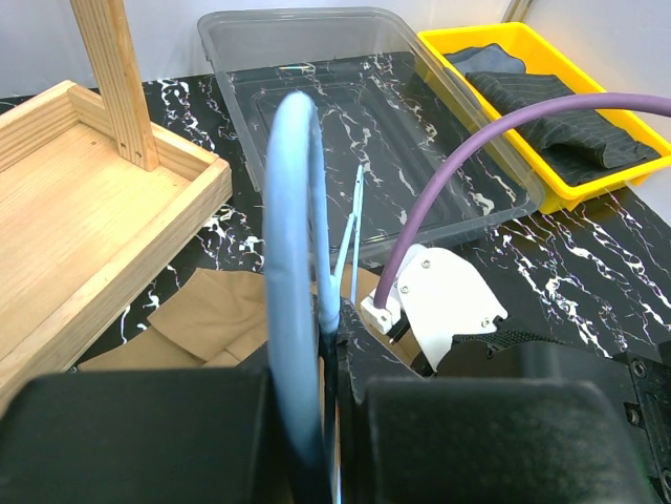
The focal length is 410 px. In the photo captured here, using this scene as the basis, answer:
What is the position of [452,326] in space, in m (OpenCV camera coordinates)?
(0.067, 0.041, 0.236)

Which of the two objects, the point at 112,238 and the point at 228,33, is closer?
the point at 112,238

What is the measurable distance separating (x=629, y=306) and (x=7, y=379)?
0.634 m

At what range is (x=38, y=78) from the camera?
0.521 meters

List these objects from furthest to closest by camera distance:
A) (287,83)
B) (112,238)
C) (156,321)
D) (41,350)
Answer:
(287,83) > (112,238) > (156,321) > (41,350)

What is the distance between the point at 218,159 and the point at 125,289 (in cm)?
16.8

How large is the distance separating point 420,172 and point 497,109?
143 millimetres

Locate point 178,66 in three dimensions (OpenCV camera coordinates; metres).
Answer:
(-0.231, -0.275, 0.590)

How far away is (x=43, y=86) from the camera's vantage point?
20.93 inches

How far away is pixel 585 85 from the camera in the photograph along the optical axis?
0.669 metres

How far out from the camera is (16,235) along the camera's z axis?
40.9 centimetres

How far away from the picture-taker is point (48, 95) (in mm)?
462

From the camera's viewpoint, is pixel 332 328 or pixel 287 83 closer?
pixel 332 328

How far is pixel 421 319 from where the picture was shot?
0.765 ft

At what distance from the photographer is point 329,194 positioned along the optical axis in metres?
0.515

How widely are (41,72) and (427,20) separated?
0.600 metres

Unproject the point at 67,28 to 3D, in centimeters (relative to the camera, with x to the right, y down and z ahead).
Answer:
(-32.8, -27.6, 49.2)

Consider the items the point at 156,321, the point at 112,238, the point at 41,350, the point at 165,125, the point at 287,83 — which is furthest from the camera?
the point at 287,83

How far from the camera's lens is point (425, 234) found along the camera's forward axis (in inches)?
15.57

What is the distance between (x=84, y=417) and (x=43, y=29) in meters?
0.622

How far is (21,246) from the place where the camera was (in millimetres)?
404

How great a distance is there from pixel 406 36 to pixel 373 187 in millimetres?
262

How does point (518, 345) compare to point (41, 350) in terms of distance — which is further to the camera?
point (41, 350)
